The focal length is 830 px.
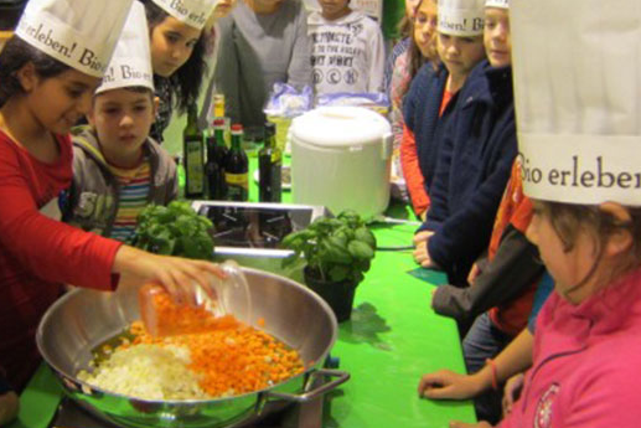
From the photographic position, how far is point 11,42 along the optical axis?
1.60m

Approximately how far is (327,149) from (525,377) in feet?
3.14

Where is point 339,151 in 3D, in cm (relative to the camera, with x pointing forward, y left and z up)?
(209, -4, 15)

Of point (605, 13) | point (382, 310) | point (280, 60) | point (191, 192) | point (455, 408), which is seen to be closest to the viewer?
point (605, 13)

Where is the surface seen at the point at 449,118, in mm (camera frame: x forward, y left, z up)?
(2239, -333, 251)

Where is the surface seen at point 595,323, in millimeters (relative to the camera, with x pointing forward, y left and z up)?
(944, -295, -118)

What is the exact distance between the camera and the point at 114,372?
3.96 ft

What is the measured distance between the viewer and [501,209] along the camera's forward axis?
6.06 feet

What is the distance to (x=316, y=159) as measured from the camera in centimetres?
211

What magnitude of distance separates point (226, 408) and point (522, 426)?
14.3 inches

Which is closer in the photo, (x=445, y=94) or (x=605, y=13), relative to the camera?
(x=605, y=13)

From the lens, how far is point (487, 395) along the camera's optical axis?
1792 mm

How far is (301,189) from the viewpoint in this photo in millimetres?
2179

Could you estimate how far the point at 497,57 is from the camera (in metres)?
1.96

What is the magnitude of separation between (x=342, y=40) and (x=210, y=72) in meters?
0.74

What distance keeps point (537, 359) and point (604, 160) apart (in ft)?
1.03

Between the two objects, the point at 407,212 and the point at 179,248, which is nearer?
the point at 179,248

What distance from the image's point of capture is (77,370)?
132cm

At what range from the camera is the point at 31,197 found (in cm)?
151

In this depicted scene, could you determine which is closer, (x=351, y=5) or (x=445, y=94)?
(x=445, y=94)

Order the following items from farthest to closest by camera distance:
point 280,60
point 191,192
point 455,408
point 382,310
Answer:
point 280,60 > point 191,192 > point 382,310 > point 455,408

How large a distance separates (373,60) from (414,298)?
1666 mm

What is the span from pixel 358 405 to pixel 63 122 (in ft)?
2.52
